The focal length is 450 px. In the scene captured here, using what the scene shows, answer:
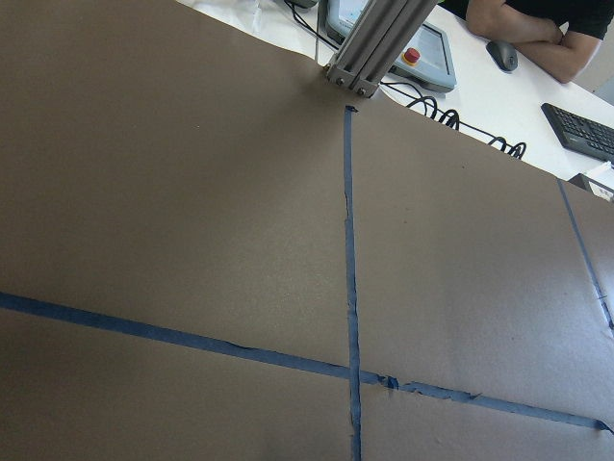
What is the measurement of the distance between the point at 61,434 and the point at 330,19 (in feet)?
2.57

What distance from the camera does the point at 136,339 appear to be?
308mm

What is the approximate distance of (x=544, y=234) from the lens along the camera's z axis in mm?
623

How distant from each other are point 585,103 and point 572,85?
0.07 m

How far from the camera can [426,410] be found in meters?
0.38

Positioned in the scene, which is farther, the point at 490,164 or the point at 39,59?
the point at 490,164

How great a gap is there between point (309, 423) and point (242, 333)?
0.08 meters

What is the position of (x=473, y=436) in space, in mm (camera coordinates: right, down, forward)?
(146, 181, 392)

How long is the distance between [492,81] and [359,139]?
0.70m

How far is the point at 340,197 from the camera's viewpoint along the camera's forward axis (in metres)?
0.47

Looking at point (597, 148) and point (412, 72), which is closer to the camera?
point (412, 72)

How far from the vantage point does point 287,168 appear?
0.46 m

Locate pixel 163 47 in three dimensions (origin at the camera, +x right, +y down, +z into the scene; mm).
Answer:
(-152, -193, 473)

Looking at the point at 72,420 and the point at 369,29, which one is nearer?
the point at 72,420

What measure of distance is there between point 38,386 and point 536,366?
45.9cm

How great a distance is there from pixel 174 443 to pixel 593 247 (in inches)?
25.53

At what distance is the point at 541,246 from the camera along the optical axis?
0.60 m

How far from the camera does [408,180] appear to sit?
21.50 inches

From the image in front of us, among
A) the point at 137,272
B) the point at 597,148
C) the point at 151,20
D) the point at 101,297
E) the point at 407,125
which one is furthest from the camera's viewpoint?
the point at 597,148

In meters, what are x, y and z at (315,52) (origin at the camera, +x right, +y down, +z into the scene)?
(0.014, -0.316, 0.796)

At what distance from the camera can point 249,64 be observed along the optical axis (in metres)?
0.52

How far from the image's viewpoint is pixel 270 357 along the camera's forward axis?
13.60 inches

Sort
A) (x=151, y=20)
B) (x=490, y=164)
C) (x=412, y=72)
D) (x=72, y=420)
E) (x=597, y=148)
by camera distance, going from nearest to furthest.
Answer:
(x=72, y=420)
(x=151, y=20)
(x=490, y=164)
(x=412, y=72)
(x=597, y=148)
